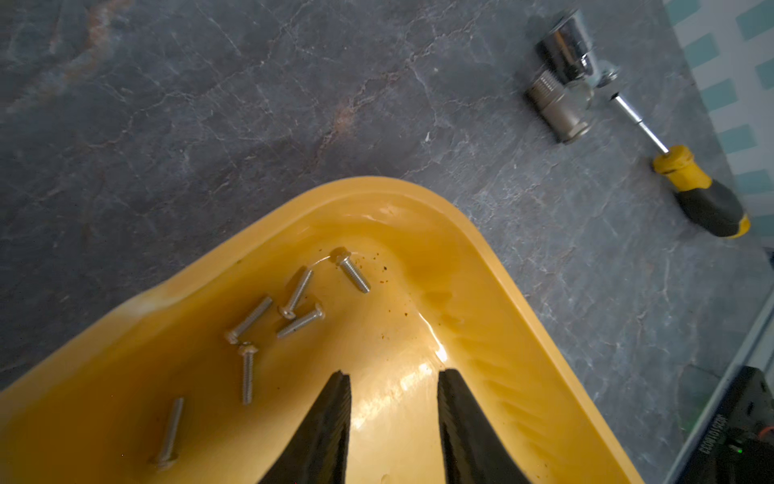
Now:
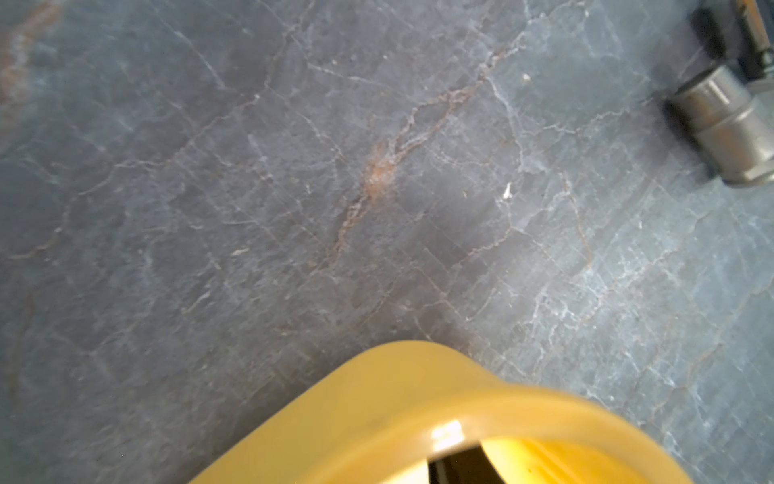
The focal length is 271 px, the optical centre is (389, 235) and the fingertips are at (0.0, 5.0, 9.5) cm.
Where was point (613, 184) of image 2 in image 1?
[495, 139]
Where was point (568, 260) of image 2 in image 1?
[470, 184]
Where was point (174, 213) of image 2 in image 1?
[205, 128]
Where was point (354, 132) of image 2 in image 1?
[326, 90]
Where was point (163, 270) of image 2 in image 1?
[196, 164]
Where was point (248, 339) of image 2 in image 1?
[256, 215]
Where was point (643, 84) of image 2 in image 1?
[510, 81]
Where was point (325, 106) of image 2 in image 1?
[307, 73]
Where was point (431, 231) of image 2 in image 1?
[379, 157]
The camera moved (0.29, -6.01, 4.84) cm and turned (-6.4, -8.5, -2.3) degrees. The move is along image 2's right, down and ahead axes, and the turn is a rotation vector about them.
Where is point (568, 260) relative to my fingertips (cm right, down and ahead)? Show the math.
In image 1: (470, 184)
Lens distortion: small
Without the rotation = (470, 184) rotated by (6.4, 8.5, 2.3) degrees = (522, 152)
Parallax in y = 152 - 260 = -108 px
Pixels from centre = 152 - 235 = -83 px
Depth = (focal length * move down - pixels from centre * move ahead) / parallax = (271 * (-6.01) - (-83) * 4.84) / (-108) = (-1628.71 - (-401.72)) / (-108) = -1226.99 / (-108) = 11.4 cm
Right of the camera = (x - centre x) * depth / focal length = (568 - 389) * 11.4 / 271 = 7.5 cm
Down from the camera = (y - centre y) * depth / focal length = (260 - 235) * 11.4 / 271 = 1.1 cm
Offset = (right, down, depth) - fingertips = (7.5, 1.1, 11.4) - (0.0, 5.0, 9.5) = (7.5, -3.9, 1.9) cm
Between the fingers? no
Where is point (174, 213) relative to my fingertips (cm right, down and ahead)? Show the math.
In image 1: (205, 128)
Lens distortion: small
Without the rotation = (205, 128) rotated by (6.4, 8.5, 2.3) degrees = (256, 96)
Parallax in y = 96 - 213 = -117 px
Pixels from centre = 96 - 235 = -139 px
Depth = (focal length * move down - pixels from centre * move ahead) / parallax = (271 * (-6.01) - (-139) * 4.84) / (-117) = (-1628.71 - (-672.76)) / (-117) = -955.95 / (-117) = 8.2 cm
Right of the camera = (x - centre x) * depth / focal length = (174 - 389) * 8.2 / 271 = -6.5 cm
Down from the camera = (y - centre y) * depth / focal length = (213 - 235) * 8.2 / 271 = -0.7 cm
Offset = (right, down, depth) - fingertips = (-6.5, -0.7, 8.2) - (0.0, 5.0, 9.5) = (-6.5, -5.7, -1.3) cm
Between the fingers? no
